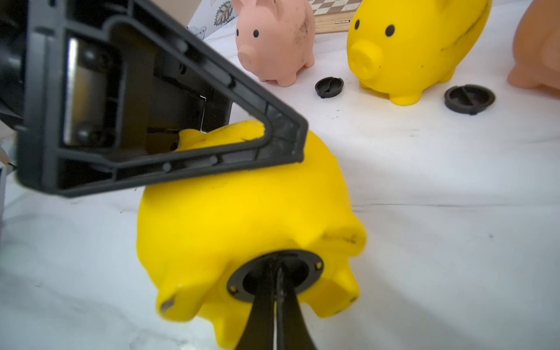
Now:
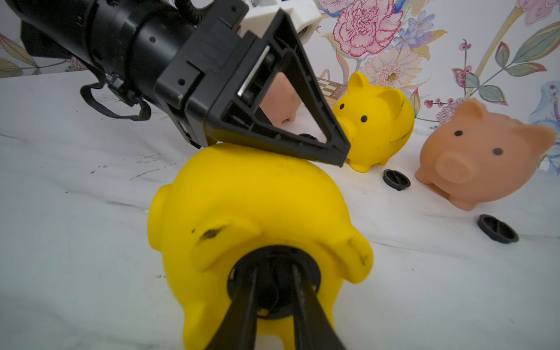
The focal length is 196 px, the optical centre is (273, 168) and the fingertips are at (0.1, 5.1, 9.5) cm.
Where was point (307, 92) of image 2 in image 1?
[192, 70]
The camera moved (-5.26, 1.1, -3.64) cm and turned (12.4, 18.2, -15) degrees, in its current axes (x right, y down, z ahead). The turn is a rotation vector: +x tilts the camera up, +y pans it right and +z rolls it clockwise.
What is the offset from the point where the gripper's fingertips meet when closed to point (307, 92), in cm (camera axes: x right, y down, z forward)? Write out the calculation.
Same point in image 1: (192, 70)
Lens distortion: small
Without the rotation = (192, 70) rotated by (-12.4, -18.2, 15) degrees = (147, 80)
Shift in x = 147 - 307 = -160 px
Pixels from centre = 147 - 273 = -126 px
Depth = (focal length × move right - pixels from centre × move ahead) / shift = (196 × (-5.26) - (-126) × (-3.64)) / (-160) = (-1030.96 - 458.64) / (-160) = -1489.6 / (-160) = 9.3 cm
Right of the camera ≈ 1.6 cm
Down from the camera ≈ -3.3 cm
Offset = (right, down, depth) - fingertips = (1.6, -3.3, 9.3) - (0.1, 5.1, 9.5) = (1.5, -8.4, -0.2) cm
Between the fingers? no
